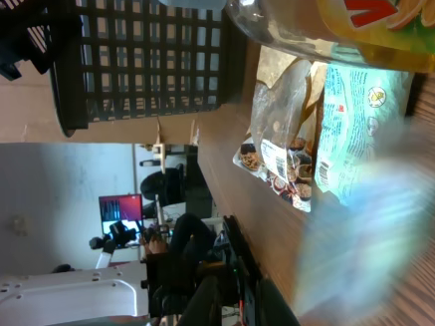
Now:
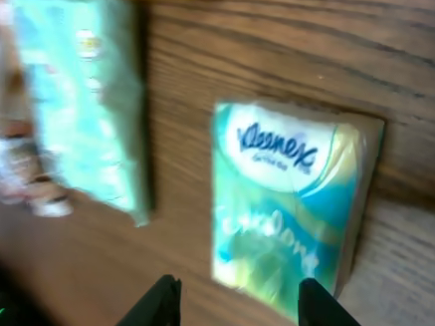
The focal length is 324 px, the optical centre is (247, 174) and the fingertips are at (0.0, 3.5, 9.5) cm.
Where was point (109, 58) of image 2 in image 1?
[389, 106]
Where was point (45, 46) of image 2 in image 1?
[344, 94]
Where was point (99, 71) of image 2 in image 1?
[378, 113]
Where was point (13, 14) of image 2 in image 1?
[329, 72]
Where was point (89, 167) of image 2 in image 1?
[345, 177]
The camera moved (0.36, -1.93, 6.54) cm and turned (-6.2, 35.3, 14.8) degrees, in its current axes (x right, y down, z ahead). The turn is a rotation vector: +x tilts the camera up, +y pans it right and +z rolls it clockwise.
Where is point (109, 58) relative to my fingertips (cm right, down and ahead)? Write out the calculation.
Match in image 1: (389, 106)
Lens distortion: small
With the camera's turn undone = (389, 106) rotated by (6.2, -35.3, -14.8) degrees = (157, 64)
Disparity in x = 157 − 109 = 48 px
Pixels from centre = 157 − 247 = -90 px
Depth = (focal length × move right − pixels from centre × move ahead) ÷ disparity = (324 × 0.36 − (-90) × 6.54) ÷ 48 = (116.64 − (-588.6)) ÷ 48 = 705.24 ÷ 48 = 14.7 cm
Right of the camera = (x − centre x) × depth ÷ focal length = (109 − 247) × 14.7 ÷ 324 = -6.3 cm
Down from the camera = (y − centre y) × depth ÷ focal length = (58 − 174) × 14.7 ÷ 324 = -5.3 cm
Offset = (right, down, depth) − fingertips = (-6.3, -5.3, 14.7) − (0.0, 3.5, 9.5) = (-6.3, -8.8, 5.2) cm
Is that point where the fingertips would close? no
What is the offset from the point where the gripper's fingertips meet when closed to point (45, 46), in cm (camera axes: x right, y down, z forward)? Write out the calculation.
Match in image 1: (344, 94)
Lens distortion: small
With the camera's turn undone = (344, 94) rotated by (6.2, -35.3, -14.8) degrees = (108, 55)
Disparity in x = 108 − 45 = 63 px
Pixels from centre = 108 − 247 = -139 px
Depth = (focal length × move right − pixels from centre × move ahead) ÷ disparity = (324 × 0.36 − (-139) × 6.54) ÷ 63 = (116.64 − (-909.06)) ÷ 63 = 1025.7 ÷ 63 = 16.3 cm
Right of the camera ≈ -10.3 cm
Down from the camera ≈ -6.5 cm
Offset = (right, down, depth) − fingertips = (-10.3, -6.5, 16.3) − (0.0, 3.5, 9.5) = (-10.3, -10.0, 6.8) cm
Is that point where the fingertips would close? no
